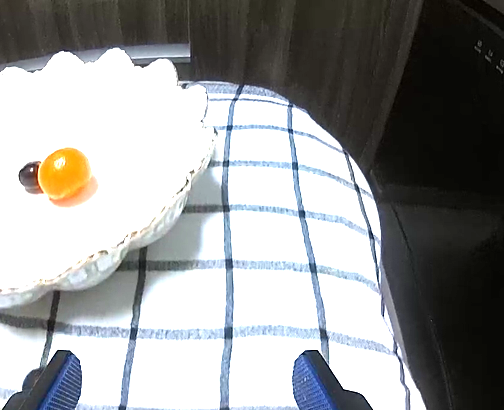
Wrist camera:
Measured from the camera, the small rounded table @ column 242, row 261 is 0.263 m away.
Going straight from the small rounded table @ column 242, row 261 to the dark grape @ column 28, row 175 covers 0.190 m.
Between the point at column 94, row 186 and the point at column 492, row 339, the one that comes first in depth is the point at column 94, row 186.
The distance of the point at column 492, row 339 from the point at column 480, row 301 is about 0.080 m.
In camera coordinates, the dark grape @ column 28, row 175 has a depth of 0.269 m.
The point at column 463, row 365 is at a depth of 0.472 m.
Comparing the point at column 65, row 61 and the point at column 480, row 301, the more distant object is the point at column 480, row 301.
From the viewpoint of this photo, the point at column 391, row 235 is 0.717 m away.
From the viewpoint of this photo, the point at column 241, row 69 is 0.664 m away.
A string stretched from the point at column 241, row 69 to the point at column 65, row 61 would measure 0.385 m.
